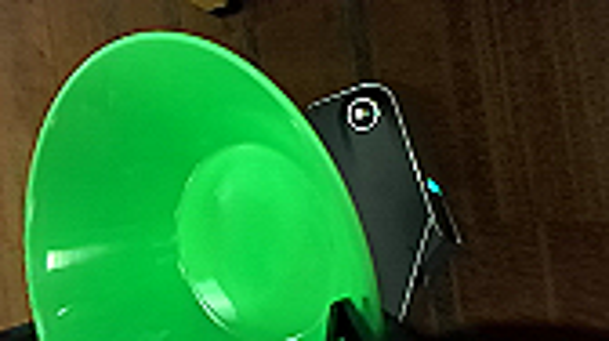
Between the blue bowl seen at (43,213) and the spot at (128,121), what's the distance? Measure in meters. The camera can't see the blue bowl from here.
What is the true 3D distance from the spot at (70,252) to the large bright green bowl seen at (186,197)? Measure in meters. Somewhere around 0.061 metres.
